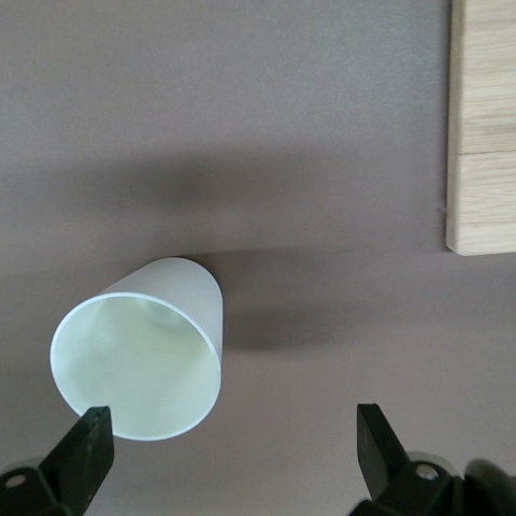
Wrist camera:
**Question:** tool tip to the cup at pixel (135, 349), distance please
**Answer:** 0.097 m

